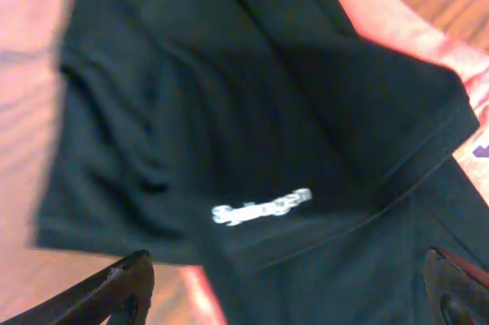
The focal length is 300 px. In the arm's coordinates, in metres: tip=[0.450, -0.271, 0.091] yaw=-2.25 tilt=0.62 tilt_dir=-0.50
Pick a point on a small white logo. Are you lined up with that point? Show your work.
Small white logo: at (230, 215)
Going straight down, the gripper lands at: (303, 249)
Offset right in the picture ≈ -0.044 m
Offset up in the picture ≈ 0.019 m
Picture right, in the arm's axes = (cos(yaw), sin(yaw)) = (cos(-2.25), sin(-2.25)) = (-0.628, -0.778)
Picture up, in the arm's axes = (-sin(yaw), cos(yaw)) = (0.778, -0.628)
Move = offset right × picture right + offset up × picture up = -0.044 × (-0.628, -0.778) + 0.019 × (0.778, -0.628) = (0.042, 0.022) m
Target = tip + move = (0.450, -0.271) + (0.042, 0.022) = (0.492, -0.249) m
Length of the move = √(0.042² + 0.022²) = 0.047 m
Lined up (within 0.02 m)? 0.047 ≥ 0.02, so no
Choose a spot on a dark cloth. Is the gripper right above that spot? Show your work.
Dark cloth: at (238, 105)
Going straight down, the gripper lands at: (303, 249)
Offset right in the picture ≈ -0.042 m
Offset up in the picture ≈ 0.089 m
Picture right, in the arm's axes = (cos(yaw), sin(yaw)) = (cos(-2.25), sin(-2.25)) = (-0.628, -0.778)
Picture up, in the arm's axes = (-sin(yaw), cos(yaw)) = (0.778, -0.628)
Move = offset right × picture right + offset up × picture up = -0.042 × (-0.628, -0.778) + 0.089 × (0.778, -0.628) = (0.096, -0.023) m
Target = tip + move = (0.450, -0.271) + (0.096, -0.023) = (0.546, -0.294) m
Length of the move = √(0.096² + (-0.023)²) = 0.099 m
Lined up (within 0.02 m)? 0.099 ≥ 0.02, so no
